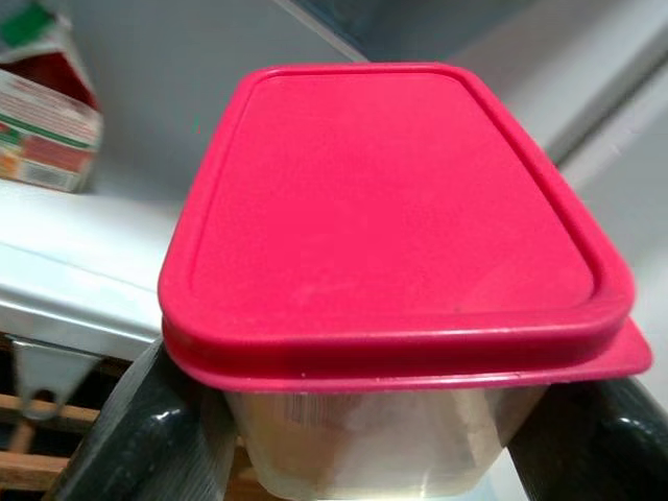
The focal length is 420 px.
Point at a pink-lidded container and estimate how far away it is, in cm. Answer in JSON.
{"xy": [386, 273], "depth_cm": 5.8}
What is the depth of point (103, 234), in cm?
26.7
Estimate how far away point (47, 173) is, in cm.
26.0
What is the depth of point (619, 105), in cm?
19.8
